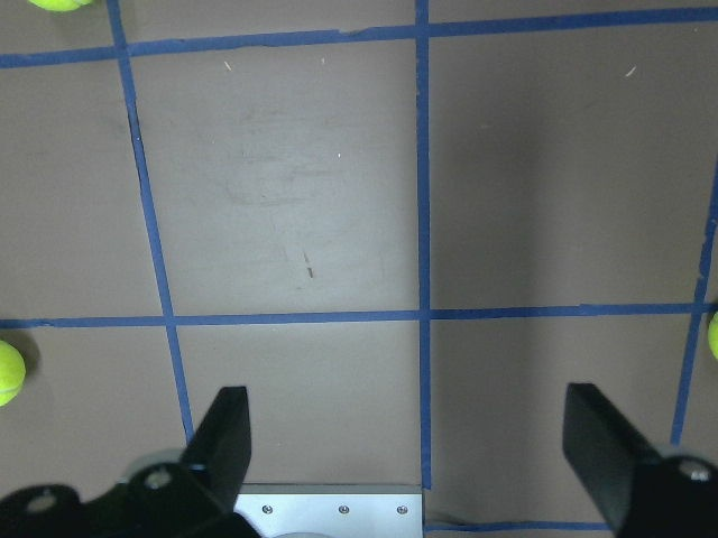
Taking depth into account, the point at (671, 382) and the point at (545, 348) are 4.9 inches apart.
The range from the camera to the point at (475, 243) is 17.9 inches.
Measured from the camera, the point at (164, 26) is 16.1 inches away.
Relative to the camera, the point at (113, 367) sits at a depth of 20.2 inches.
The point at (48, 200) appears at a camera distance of 18.1 inches.
